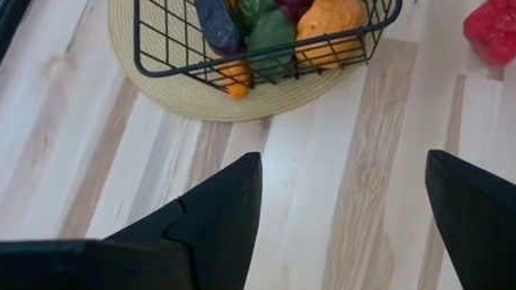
### How much left-right adjustment before the fingers are lined up with the red pepper at pixel (x=507, y=25)? Answer in a sentence.
The lateral move that lines the hand up with the red pepper at pixel (x=507, y=25) is 16.0 centimeters right.

### I need the approach-axis distance from the fingertips to the red pepper at pixel (x=507, y=25). Answer in a sentence.
The remaining forward travel before the fingers are even with the red pepper at pixel (x=507, y=25) is 22.5 centimeters.

